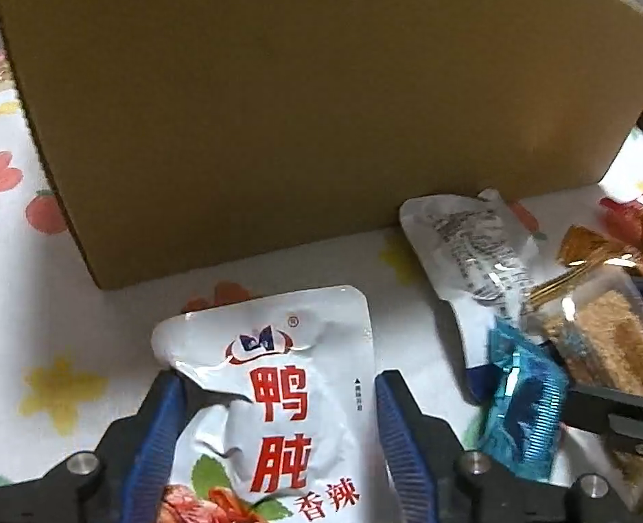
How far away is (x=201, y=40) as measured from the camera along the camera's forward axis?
3.41 inches

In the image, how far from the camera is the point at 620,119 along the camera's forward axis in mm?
187

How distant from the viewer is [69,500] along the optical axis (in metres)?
0.057

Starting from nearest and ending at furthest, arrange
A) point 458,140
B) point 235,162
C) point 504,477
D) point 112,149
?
point 504,477, point 112,149, point 235,162, point 458,140

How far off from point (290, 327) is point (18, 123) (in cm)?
23.3

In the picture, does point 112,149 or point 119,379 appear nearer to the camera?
point 112,149

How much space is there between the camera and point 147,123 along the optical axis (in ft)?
0.324

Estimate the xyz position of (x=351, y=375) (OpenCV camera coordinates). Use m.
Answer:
(0.009, 0.032, 0.118)

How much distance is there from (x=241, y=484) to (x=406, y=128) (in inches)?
4.72

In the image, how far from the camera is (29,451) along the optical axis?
100 mm

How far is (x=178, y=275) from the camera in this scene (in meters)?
0.152

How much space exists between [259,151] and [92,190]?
1.99 inches

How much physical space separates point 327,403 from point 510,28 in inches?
5.17

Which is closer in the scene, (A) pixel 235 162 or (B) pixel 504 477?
(B) pixel 504 477

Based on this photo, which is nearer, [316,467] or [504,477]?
[504,477]

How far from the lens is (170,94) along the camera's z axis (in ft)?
0.312

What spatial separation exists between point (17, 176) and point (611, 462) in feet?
1.011

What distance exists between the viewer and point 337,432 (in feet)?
0.361

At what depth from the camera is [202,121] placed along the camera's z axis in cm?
10.5

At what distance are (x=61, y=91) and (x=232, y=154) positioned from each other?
5.3cm

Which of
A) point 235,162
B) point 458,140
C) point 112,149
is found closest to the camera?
point 112,149

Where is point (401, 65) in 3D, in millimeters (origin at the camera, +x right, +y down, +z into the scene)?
(24, -58, 114)

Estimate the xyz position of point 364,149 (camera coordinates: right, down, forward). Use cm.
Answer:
(1.5, -3.7, 13.8)
